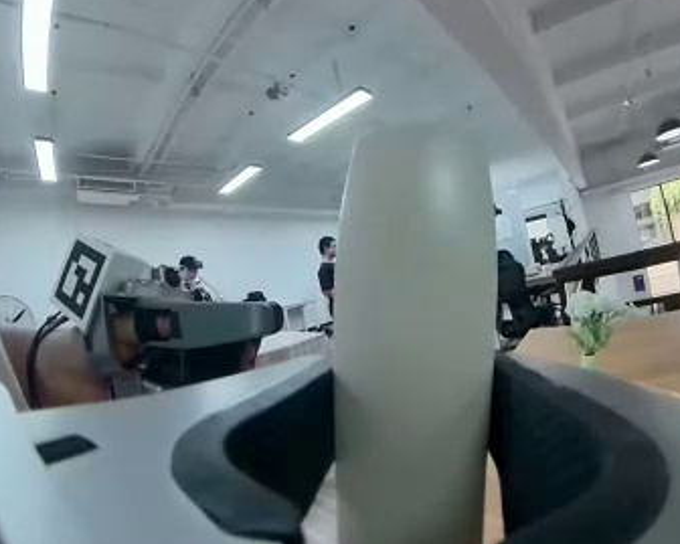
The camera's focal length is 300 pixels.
Camera-to-point <191, 31> range? Give it in m. Number only.
Answer: 2.20
Which one's nearer, point <233, 45> or point <405, 85>?
Answer: point <233, 45>
Which is nearer in depth, point <508, 168> or point <258, 267>?
Answer: point <508, 168>
Which is the more faraway one, point <215, 207> or point <593, 25>?
Answer: point <215, 207>
How far apart, point to point, are point <233, 45> and point <191, 31>? Give it in m. Number only.
Answer: 0.41
Judging from the image, how far is point <593, 25> from point <215, 207>? Give it in m. Number only.
Answer: 6.81
